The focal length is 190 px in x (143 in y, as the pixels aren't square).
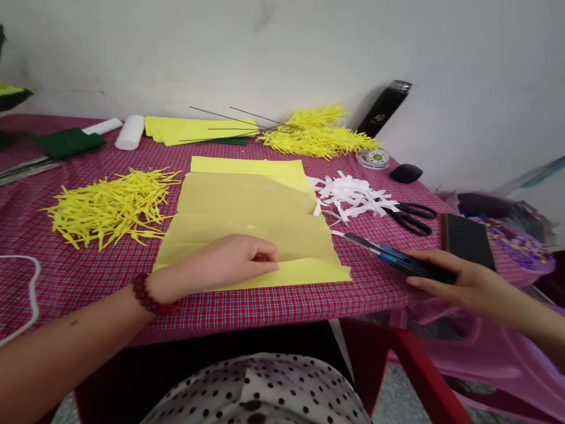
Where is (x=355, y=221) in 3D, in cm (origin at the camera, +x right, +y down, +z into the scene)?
(13.3, 2.4, 35.7)

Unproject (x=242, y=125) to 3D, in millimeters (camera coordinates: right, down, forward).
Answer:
(-110, -309, 498)

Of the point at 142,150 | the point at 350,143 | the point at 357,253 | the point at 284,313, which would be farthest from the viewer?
the point at 350,143

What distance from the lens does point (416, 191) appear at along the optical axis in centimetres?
47.0

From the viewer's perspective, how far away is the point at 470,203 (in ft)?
4.203

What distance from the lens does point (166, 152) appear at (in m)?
0.400

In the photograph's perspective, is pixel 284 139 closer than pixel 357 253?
No

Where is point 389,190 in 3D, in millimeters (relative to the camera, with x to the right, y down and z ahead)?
(245, -66, 455)

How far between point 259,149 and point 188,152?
0.173 meters

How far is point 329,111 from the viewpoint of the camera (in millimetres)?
514

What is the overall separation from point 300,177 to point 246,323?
34.4cm

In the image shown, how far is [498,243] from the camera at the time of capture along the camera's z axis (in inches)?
28.76

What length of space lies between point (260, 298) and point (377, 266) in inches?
7.30

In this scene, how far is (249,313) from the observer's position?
8.41 inches

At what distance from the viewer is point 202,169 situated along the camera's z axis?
0.372 metres

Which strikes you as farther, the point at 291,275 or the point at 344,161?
the point at 344,161

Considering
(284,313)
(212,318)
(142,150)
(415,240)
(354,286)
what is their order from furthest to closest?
(142,150) → (415,240) → (354,286) → (284,313) → (212,318)

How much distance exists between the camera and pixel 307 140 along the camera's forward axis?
474 millimetres

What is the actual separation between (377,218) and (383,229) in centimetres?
2.9

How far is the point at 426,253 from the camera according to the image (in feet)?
0.852

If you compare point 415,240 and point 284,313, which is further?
point 415,240

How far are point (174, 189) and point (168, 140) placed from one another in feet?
0.670

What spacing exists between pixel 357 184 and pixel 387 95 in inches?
13.75
